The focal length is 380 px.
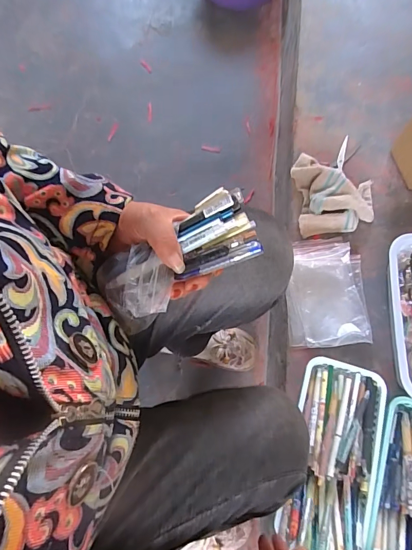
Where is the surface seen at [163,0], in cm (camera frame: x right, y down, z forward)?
(-13.0, -83.3, 116.9)

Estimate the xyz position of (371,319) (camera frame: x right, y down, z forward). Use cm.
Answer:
(30.0, 8.0, 69.6)

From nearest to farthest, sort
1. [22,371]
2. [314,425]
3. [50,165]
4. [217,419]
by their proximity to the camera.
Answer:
[22,371], [50,165], [217,419], [314,425]

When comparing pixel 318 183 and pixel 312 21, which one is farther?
pixel 312 21

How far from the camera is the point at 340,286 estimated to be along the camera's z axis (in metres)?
0.70

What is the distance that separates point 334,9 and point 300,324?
77.6 centimetres

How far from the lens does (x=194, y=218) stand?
352 millimetres

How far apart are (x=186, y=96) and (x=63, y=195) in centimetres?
85.9

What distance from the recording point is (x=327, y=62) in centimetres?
88.9

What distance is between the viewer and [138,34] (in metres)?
1.16

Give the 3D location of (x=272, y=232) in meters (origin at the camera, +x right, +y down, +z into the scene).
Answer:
(0.072, -0.046, 0.419)

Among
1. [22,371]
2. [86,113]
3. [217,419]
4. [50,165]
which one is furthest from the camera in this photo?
[86,113]

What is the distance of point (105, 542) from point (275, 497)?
18.0 centimetres

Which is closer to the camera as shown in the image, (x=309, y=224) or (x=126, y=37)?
(x=309, y=224)

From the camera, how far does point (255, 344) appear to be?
32.41 inches

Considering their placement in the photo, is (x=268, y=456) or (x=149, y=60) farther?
(x=149, y=60)

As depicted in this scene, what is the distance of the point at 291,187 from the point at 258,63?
567 millimetres

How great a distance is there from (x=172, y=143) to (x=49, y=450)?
3.225 feet

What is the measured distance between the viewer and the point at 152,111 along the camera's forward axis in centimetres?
106.3

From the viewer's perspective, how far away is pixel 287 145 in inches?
34.08

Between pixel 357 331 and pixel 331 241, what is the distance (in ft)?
0.55

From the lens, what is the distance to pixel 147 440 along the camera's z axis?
0.40 m

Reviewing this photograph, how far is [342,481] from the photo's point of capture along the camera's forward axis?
0.57m
